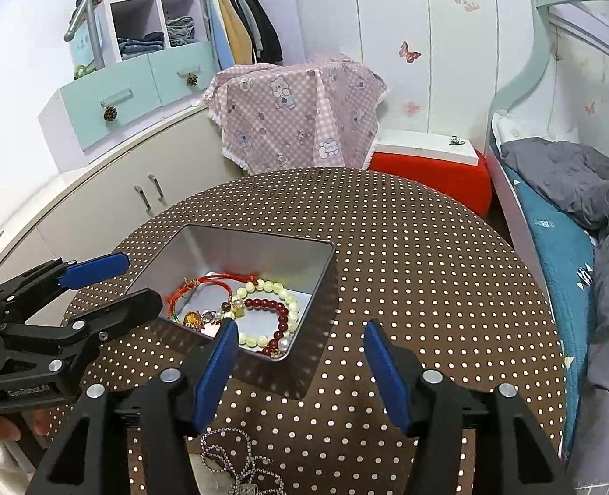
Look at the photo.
Checking pixel (142, 107) against pixel (289, 278), the farther from the camera turns out to be pixel (142, 107).
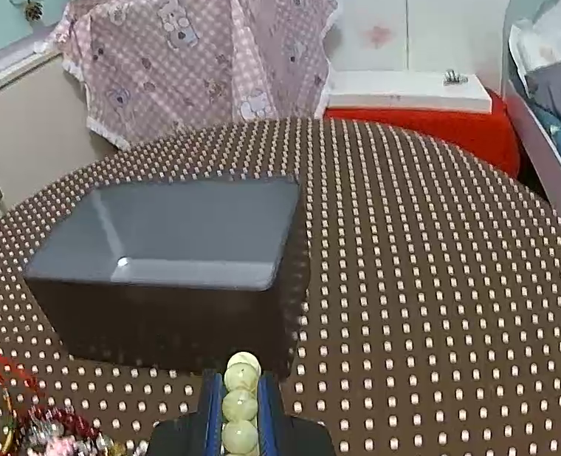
Checking pixel (412, 273) against pixel (537, 85), the farther from the camera turns out to be pixel (537, 85).
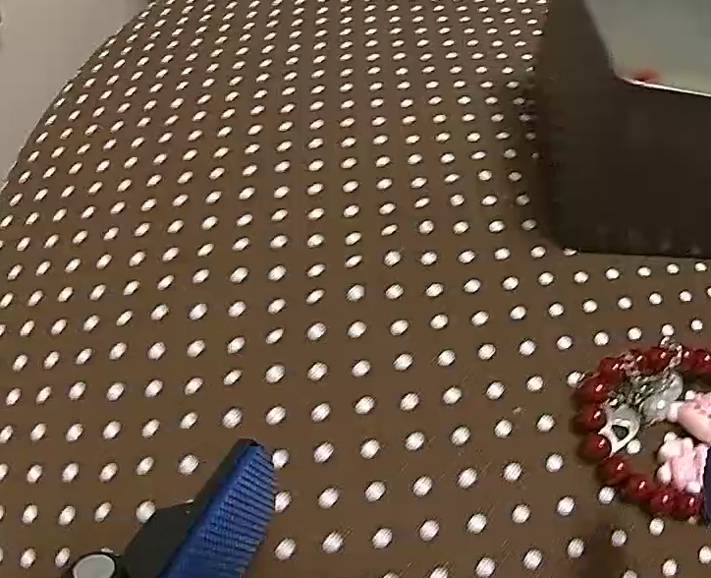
Checking pixel (566, 8) against pixel (424, 142), the farther from the camera turns out to be pixel (424, 142).
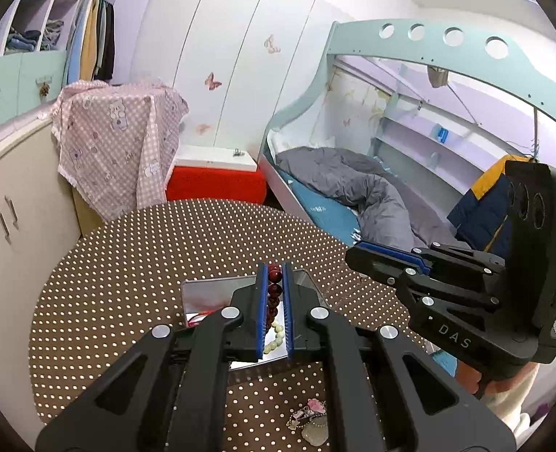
Checking pixel (378, 272) against pixel (446, 343), the farther from the camera turns out to be pixel (378, 272).
